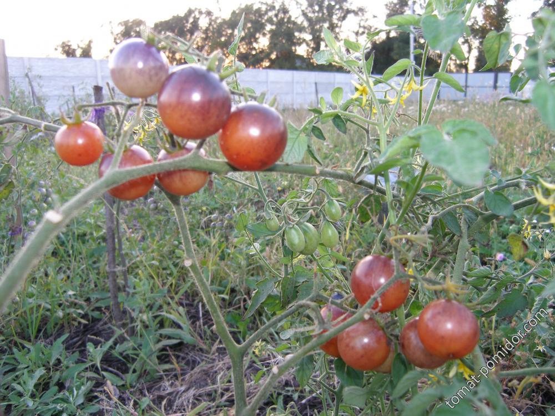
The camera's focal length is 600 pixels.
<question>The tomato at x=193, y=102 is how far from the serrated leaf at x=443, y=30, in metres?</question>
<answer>0.148</answer>
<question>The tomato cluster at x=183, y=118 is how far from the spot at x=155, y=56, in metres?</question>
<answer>0.038</answer>
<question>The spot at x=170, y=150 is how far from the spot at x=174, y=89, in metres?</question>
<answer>0.050</answer>
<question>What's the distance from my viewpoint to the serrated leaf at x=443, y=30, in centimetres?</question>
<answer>33.6</answer>
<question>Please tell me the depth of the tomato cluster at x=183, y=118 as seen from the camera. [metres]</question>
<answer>0.303</answer>
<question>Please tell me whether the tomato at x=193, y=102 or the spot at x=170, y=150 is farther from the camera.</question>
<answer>spot at x=170, y=150</answer>
